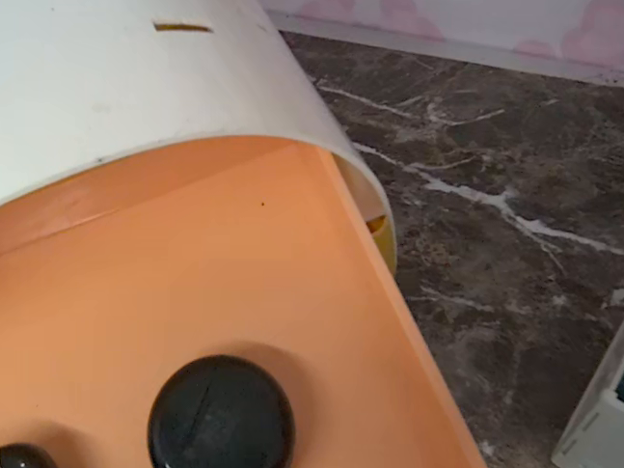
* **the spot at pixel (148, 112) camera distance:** 19.7 cm.
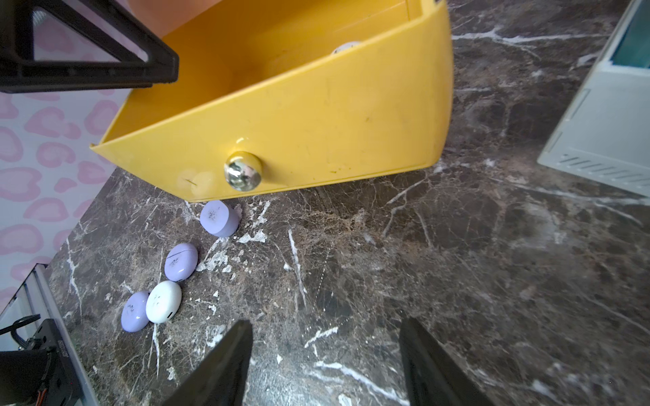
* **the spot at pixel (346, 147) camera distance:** 12.4 cm.
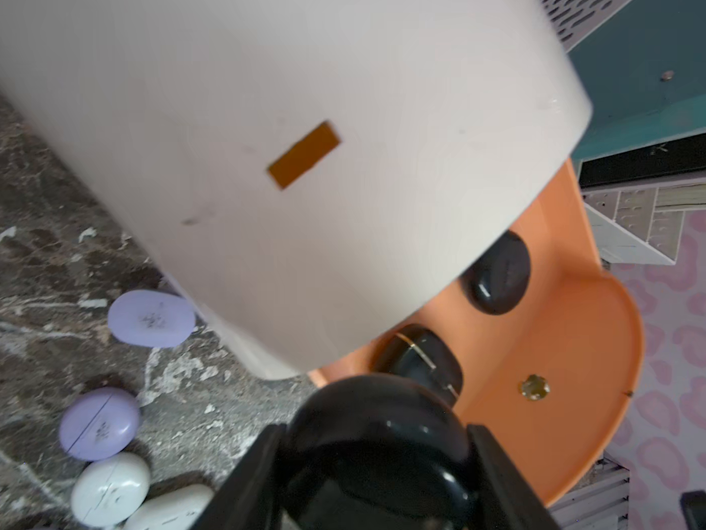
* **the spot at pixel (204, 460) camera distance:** 32.3 cm.
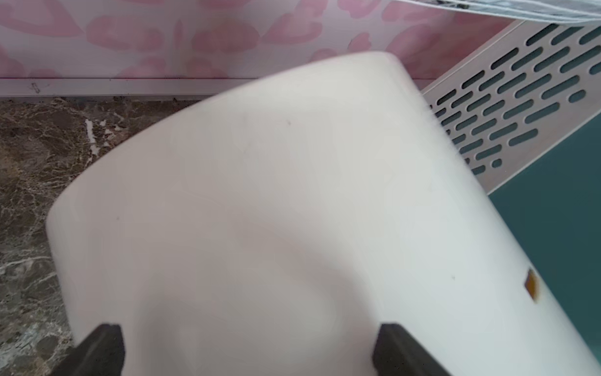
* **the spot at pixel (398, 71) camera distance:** 14.7 cm.
